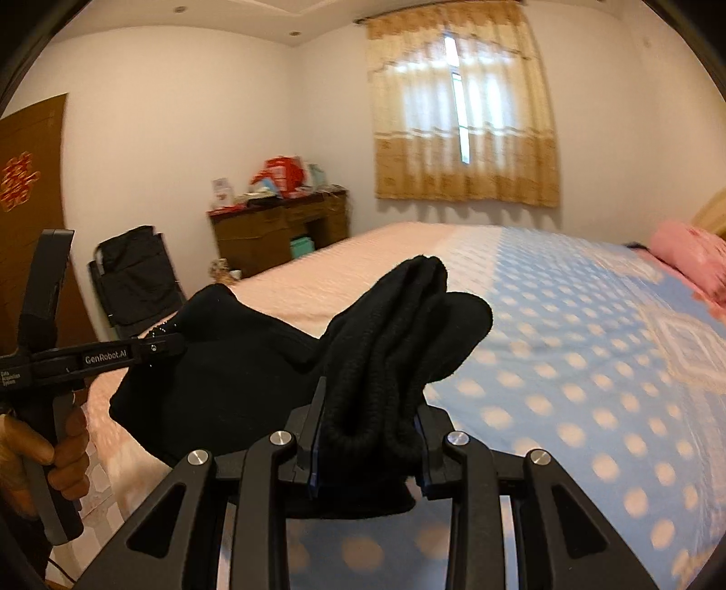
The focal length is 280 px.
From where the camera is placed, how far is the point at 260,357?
0.180 meters

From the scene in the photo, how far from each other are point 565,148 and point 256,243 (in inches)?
95.56

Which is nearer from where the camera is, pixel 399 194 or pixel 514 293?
pixel 514 293

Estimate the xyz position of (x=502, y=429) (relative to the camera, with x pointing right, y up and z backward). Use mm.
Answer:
(144, -123, -249)

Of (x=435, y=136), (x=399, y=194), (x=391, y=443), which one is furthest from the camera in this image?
(x=399, y=194)

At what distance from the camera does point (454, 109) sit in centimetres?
171.4

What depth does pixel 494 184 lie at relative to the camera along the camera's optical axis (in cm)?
182.0

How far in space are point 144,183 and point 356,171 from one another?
1.887 metres

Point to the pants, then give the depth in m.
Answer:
(408,326), 0.117 m

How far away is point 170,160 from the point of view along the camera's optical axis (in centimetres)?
150.4

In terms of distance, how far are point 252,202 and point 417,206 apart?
1.374m

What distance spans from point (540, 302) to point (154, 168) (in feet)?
7.800

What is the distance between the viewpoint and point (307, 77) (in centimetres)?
214.8

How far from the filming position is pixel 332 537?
0.168 metres

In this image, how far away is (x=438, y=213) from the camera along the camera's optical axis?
224.1cm

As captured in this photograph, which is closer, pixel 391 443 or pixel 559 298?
pixel 391 443

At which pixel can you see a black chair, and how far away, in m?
(132, 272), 1.336 m

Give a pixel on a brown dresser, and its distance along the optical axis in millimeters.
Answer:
(281,231), 1960 millimeters

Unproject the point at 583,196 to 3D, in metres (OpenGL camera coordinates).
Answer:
(1.662, 0.887, -1.505)

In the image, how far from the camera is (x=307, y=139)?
248.8cm
